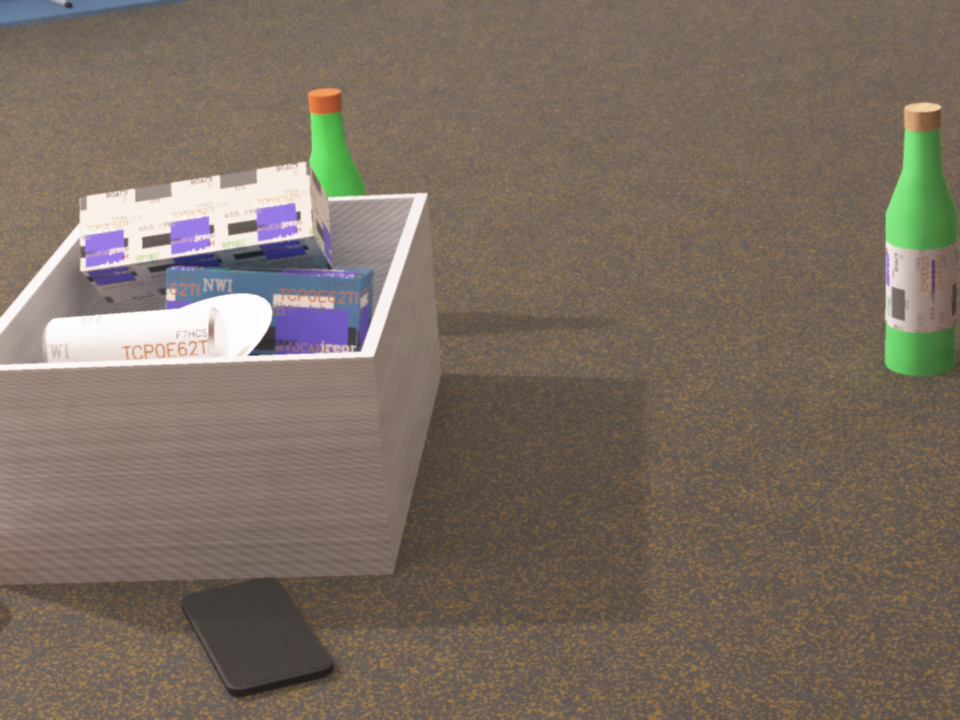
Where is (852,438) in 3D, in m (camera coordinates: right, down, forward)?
(0.302, 0.064, 1.700)

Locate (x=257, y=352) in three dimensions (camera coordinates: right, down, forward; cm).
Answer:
(-18.3, -0.6, 172.1)

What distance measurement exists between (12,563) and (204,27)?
2.02 m

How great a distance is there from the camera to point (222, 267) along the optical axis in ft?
5.74

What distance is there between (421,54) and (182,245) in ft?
4.81

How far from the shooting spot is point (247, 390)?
1.48 metres

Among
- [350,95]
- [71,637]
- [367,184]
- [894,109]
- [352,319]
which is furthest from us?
[350,95]

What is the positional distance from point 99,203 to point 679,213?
76.9 cm

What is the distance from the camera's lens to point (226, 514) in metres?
1.52

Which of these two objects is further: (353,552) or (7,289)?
(7,289)

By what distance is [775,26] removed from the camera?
10.374 feet

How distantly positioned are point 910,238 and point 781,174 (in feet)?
2.15

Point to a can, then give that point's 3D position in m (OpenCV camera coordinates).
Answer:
[137, 336], at (-0.260, -0.018, 1.587)

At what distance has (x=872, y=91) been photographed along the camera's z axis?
275.5cm

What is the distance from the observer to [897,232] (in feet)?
5.85

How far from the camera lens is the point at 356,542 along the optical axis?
1518 millimetres

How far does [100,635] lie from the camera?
146.6 centimetres

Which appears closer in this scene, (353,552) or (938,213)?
(353,552)
